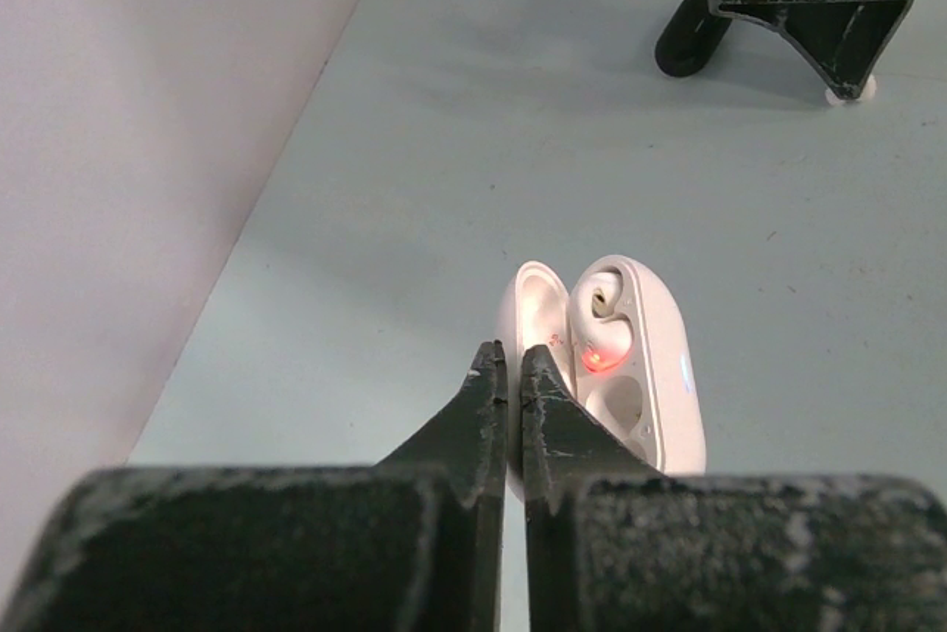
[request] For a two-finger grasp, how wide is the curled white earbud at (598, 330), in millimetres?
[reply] 12 millimetres
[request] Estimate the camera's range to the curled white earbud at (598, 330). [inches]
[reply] 6.0 inches
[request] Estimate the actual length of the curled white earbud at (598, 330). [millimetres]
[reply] 24 millimetres
